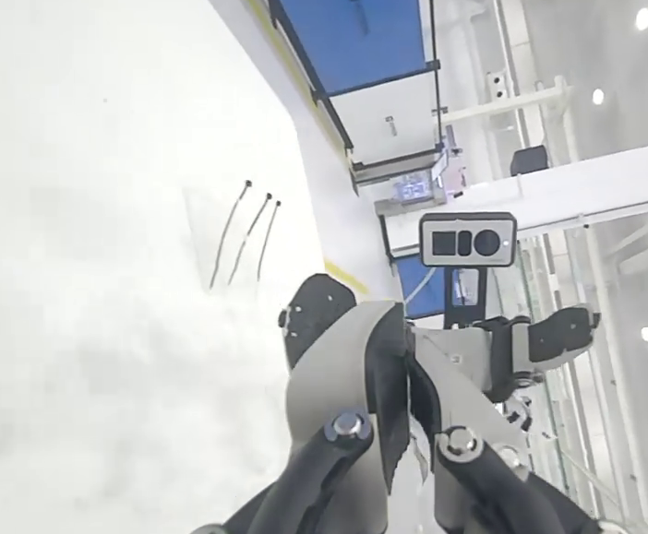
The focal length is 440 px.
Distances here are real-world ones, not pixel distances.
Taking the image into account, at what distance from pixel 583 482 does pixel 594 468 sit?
0.303 m

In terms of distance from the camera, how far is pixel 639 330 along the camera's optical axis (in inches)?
150.80

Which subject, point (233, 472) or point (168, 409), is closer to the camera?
point (168, 409)

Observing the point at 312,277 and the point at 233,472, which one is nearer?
the point at 312,277

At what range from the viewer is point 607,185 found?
9.453ft

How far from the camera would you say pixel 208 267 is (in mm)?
379

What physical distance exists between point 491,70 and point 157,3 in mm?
4771

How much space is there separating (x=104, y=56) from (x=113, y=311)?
6.90 inches

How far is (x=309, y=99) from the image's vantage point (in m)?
3.243

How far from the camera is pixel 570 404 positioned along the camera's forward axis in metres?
4.428

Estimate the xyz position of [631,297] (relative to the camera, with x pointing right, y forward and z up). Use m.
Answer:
(3.276, 3.932, -0.284)

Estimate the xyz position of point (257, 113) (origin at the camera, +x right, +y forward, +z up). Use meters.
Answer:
(-0.078, 0.584, 0.188)

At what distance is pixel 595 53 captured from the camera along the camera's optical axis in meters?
4.011

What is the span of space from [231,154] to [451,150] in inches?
161.87

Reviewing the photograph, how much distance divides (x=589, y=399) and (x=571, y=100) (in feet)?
11.131

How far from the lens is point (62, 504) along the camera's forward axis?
199mm

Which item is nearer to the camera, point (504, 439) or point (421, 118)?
point (504, 439)

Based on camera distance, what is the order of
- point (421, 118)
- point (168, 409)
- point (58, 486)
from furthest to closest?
point (421, 118) > point (168, 409) > point (58, 486)

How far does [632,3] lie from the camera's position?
3482mm

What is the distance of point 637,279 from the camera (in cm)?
385.6

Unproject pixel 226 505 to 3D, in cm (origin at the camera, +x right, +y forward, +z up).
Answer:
(-7.2, 30.3, -17.7)

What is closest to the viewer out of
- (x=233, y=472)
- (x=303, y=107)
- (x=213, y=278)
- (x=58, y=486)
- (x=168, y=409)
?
(x=58, y=486)

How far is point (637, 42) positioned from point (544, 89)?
1.148 m
